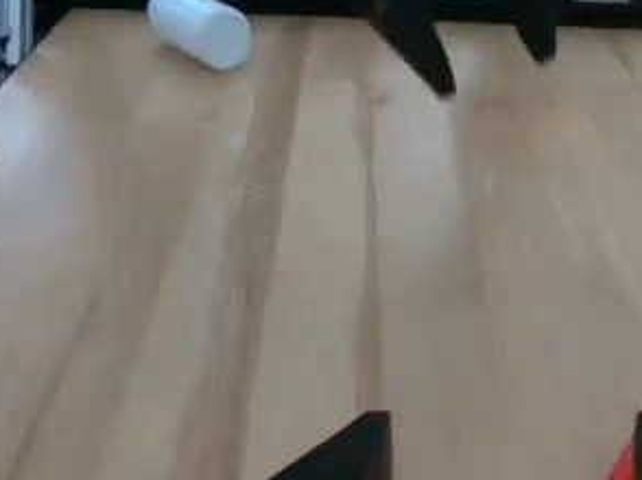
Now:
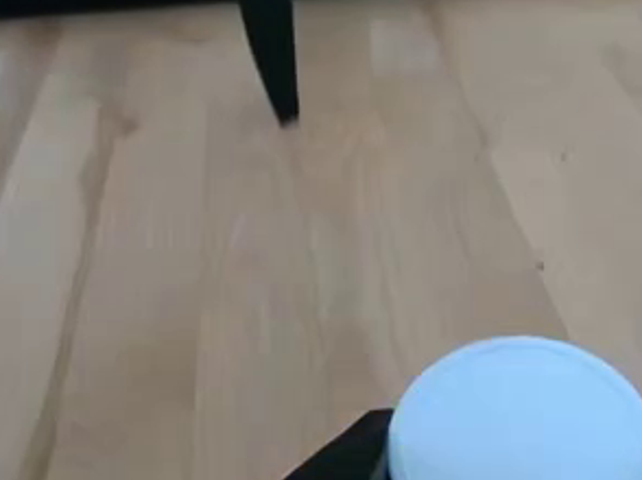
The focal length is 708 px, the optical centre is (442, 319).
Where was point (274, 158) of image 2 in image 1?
[505, 134]
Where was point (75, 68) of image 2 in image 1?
[328, 54]
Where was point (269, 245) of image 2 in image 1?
[519, 195]
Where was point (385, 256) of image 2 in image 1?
[615, 214]
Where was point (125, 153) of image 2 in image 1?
[384, 119]
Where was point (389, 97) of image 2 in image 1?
[594, 103]
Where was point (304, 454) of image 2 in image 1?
[580, 337]
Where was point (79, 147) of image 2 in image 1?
[345, 110]
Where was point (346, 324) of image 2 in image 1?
[593, 256]
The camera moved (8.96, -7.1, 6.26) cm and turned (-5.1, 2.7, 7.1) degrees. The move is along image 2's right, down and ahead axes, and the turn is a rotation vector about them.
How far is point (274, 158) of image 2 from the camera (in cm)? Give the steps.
Match in image 1: (505, 134)
Lens distortion: small
Corrected for the turn = (505, 134) rotated by (5.1, -2.7, -7.1) degrees = (445, 61)
Parallax in x = 445 - 274 = 171 px
Pixels from centre = 445 - 442 = 3 px
Depth = (focal length * move right - pixels from centre * move ahead) / parallax = (708 * 8.96 - 3 * 6.26) / 171 = (6343.68 - 18.78) / 171 = 6324.9 / 171 = 37.0 cm
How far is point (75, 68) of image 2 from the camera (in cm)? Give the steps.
Match in image 1: (328, 54)
Lens distortion: small
Corrected for the turn = (328, 54) rotated by (5.1, -2.7, -7.1) degrees = (251, -4)
Parallax in x = 251 - 75 = 176 px
Pixels from centre = 251 - 442 = -191 px
Depth = (focal length * move right - pixels from centre * move ahead) / parallax = (708 * 8.96 - (-191) * 6.26) / 176 = (6343.68 - (-1195.66)) / 176 = 7539.34 / 176 = 42.8 cm
